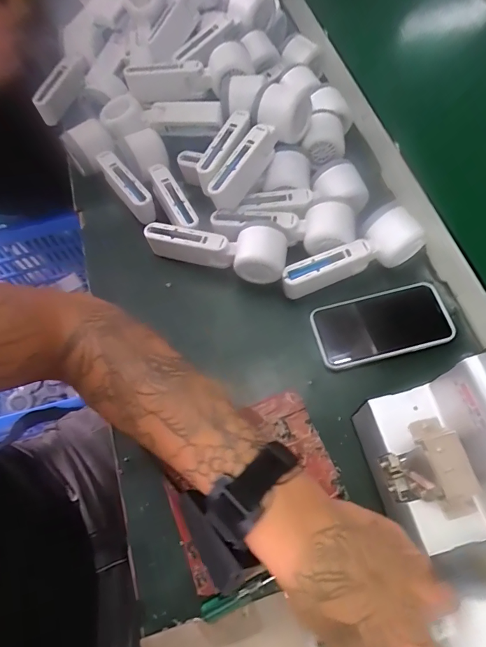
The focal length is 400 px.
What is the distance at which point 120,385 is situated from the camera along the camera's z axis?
0.29 metres

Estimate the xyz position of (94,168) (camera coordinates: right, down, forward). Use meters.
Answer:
(-0.195, -0.204, 0.534)

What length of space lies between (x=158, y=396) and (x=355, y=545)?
160 millimetres

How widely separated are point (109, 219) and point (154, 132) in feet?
0.39

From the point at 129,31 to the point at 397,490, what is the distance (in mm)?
630

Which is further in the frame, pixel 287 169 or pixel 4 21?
pixel 4 21

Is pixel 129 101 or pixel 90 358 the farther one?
pixel 129 101

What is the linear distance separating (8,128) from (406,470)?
2.267 feet

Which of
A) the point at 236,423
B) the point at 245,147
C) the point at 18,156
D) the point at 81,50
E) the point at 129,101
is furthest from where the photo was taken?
the point at 18,156

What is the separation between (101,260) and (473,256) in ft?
3.55

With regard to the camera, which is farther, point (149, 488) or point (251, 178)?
point (251, 178)

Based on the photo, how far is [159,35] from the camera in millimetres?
531

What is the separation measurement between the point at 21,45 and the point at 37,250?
0.48 meters

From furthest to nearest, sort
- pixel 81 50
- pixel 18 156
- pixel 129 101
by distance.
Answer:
1. pixel 18 156
2. pixel 81 50
3. pixel 129 101

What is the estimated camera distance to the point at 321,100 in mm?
508

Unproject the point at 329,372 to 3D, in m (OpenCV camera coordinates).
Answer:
(0.092, 0.053, 0.428)

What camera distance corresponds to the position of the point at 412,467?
0.31 meters

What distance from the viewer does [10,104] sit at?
1.797 ft

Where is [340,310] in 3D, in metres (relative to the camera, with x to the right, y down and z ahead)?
(0.109, -0.014, 0.450)

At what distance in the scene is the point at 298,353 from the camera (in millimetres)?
439

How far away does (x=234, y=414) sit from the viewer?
0.28 meters

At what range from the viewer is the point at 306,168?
0.49m

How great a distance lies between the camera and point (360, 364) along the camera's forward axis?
0.43 meters
